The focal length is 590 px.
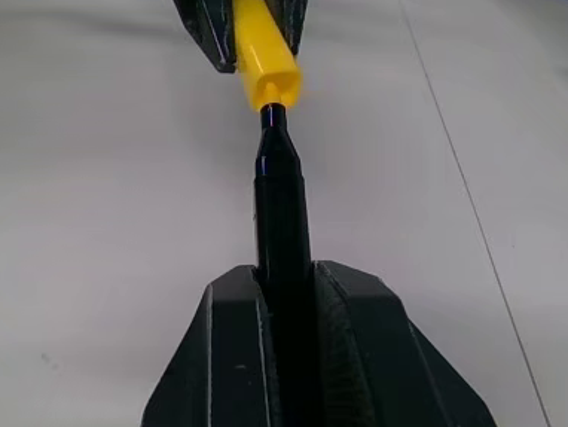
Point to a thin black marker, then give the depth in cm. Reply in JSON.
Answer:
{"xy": [280, 204], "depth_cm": 10.0}

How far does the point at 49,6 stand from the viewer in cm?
26.1

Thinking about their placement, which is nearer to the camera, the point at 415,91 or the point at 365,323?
the point at 365,323

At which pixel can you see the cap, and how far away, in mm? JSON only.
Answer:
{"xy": [265, 49], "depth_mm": 126}

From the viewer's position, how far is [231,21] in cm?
13.1

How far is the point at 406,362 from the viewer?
0.068 meters

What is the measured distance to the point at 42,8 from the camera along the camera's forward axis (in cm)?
25.9

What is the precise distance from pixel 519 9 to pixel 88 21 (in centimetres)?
30.9

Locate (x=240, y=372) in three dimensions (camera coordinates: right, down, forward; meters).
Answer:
(-0.005, 0.018, 0.066)

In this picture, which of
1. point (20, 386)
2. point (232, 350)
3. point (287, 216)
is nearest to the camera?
point (232, 350)

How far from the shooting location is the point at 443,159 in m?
0.317

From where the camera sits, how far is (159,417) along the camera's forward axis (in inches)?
2.49

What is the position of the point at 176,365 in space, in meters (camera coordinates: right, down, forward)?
(-0.013, 0.019, 0.071)

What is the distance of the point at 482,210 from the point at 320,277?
23.3cm

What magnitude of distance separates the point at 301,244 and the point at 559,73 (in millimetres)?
372

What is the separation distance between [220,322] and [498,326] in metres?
0.218

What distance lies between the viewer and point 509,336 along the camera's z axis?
0.865ft

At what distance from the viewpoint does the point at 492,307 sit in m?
0.270

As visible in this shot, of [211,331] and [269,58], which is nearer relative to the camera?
[211,331]
